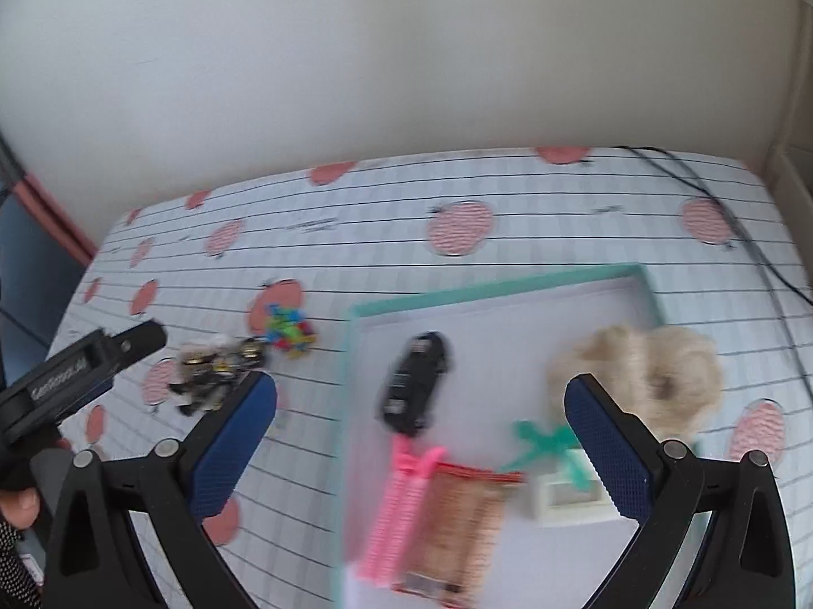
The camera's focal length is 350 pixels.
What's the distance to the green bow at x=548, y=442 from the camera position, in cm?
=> 17.3 cm
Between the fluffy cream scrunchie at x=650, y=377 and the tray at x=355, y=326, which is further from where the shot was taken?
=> the tray
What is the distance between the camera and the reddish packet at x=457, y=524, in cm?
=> 16.1 cm
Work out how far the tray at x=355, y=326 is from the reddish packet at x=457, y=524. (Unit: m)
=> 0.166 m
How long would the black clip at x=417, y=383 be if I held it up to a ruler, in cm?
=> 7.4 cm
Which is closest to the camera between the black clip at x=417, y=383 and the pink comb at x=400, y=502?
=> the pink comb
